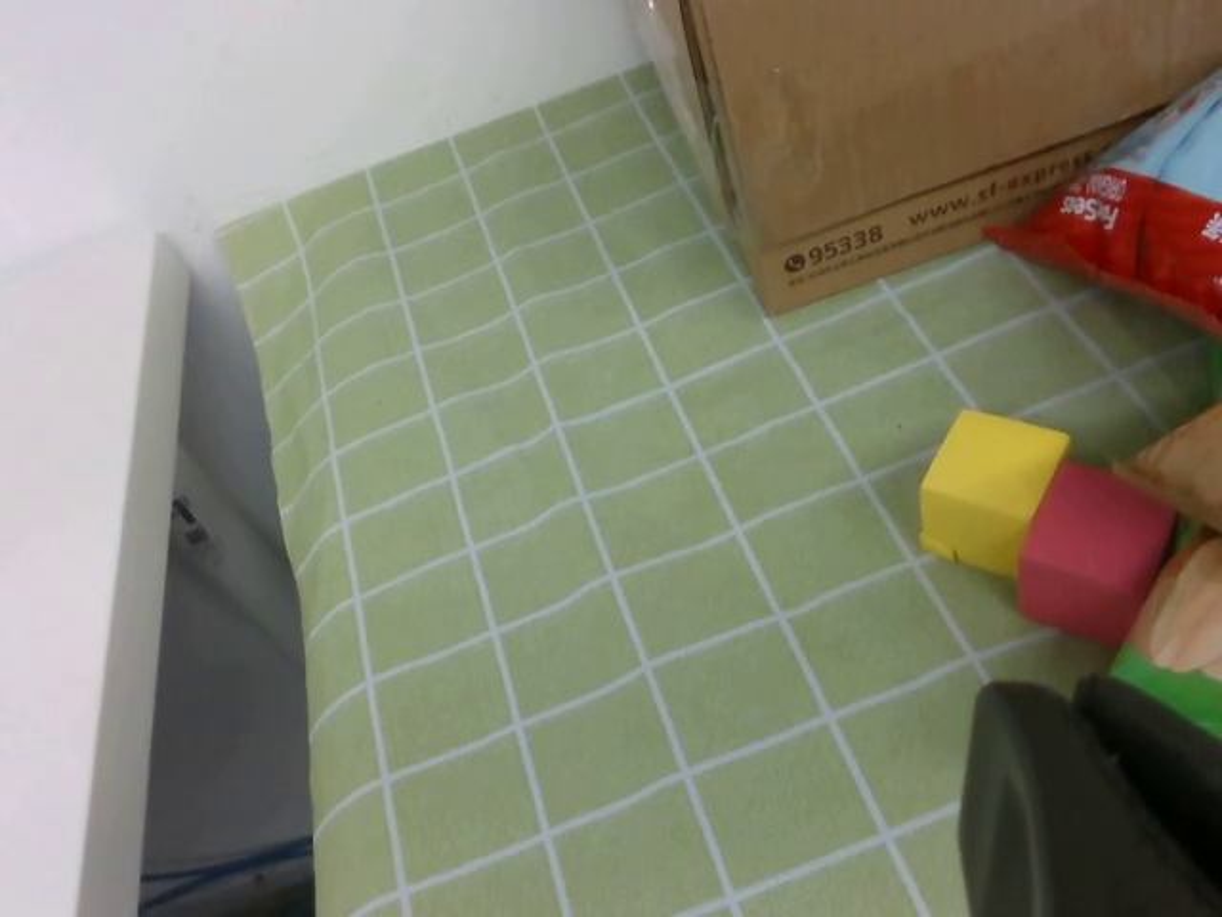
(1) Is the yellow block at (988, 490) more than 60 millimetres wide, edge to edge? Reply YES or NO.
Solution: NO
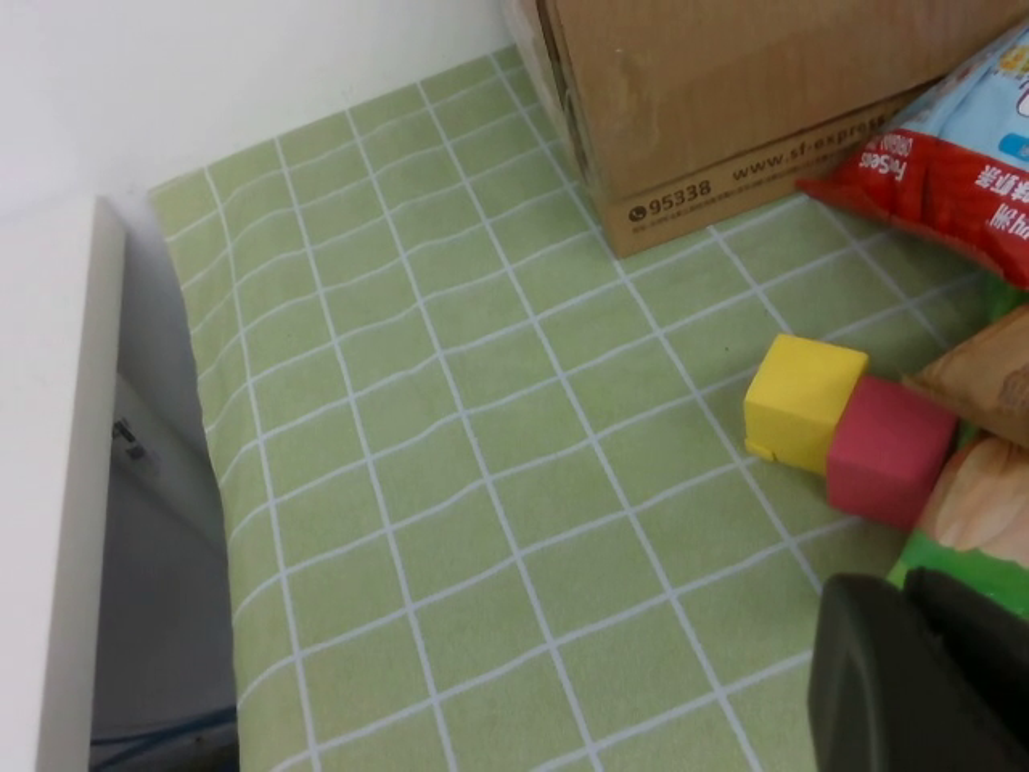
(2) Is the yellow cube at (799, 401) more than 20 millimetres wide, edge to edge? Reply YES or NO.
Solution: YES
